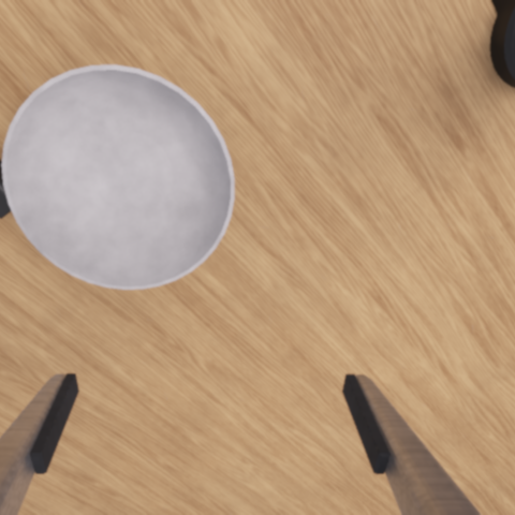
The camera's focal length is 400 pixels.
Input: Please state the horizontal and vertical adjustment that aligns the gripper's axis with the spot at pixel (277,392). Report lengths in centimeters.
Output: right: 7.6cm, down: 28.6cm
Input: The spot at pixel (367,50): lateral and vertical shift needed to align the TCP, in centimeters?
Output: right: 12.2cm, up: 7.3cm
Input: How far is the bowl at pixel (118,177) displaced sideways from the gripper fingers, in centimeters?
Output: left: 8.2cm
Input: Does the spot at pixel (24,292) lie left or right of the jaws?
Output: left
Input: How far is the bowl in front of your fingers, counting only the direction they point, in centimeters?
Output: around 27.3cm
